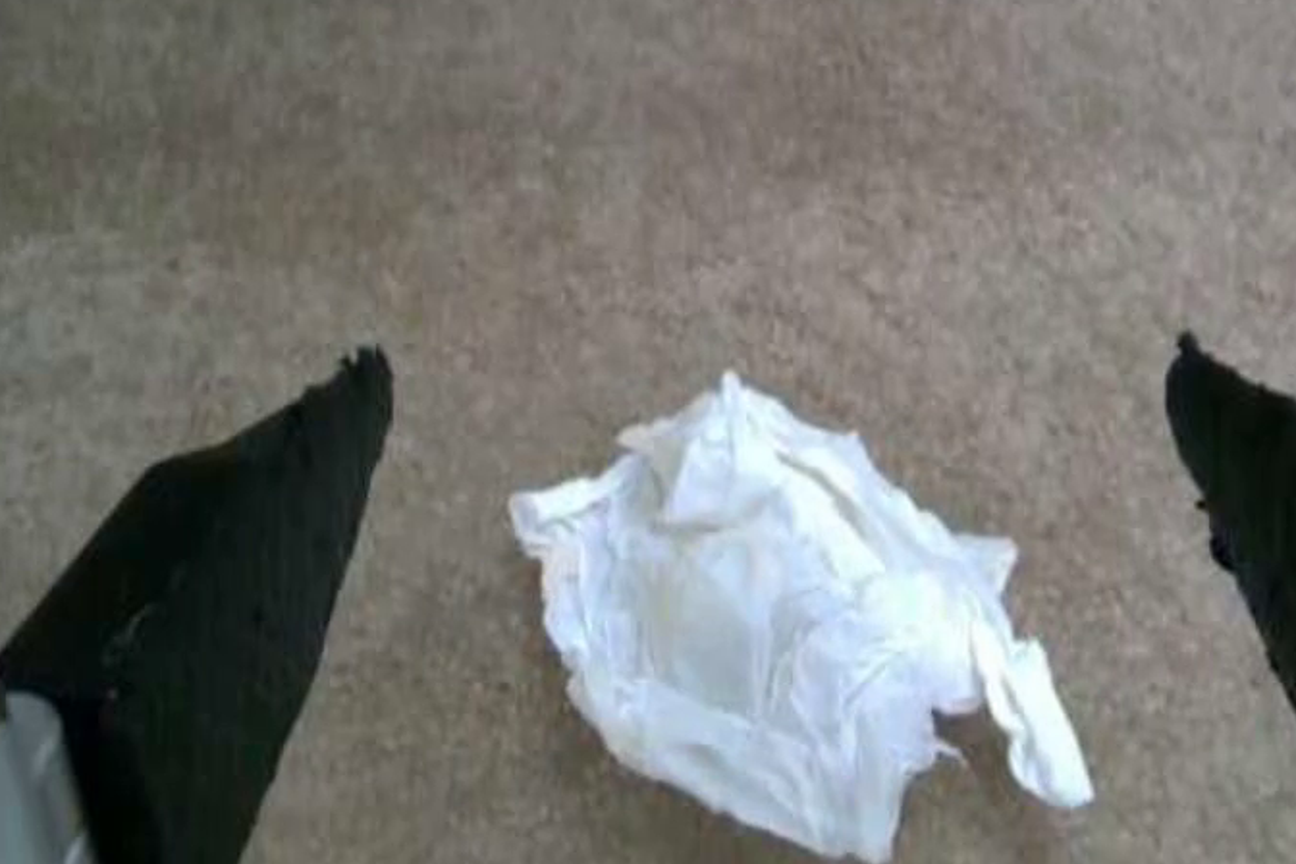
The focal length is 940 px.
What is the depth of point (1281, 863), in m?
0.198
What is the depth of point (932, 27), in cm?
35.3
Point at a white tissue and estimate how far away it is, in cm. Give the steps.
Location: (780, 620)
Edge pixels: (571, 700), (1016, 552)
Apparent span = √((1016 - 571)² + (700 - 552)²) = 469 px
Actual span ≈ 10.5 cm
Distance = focal length · actual span / apparent span = 940 · 10.5 / 469 = 21.0 cm
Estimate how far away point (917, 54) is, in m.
0.343
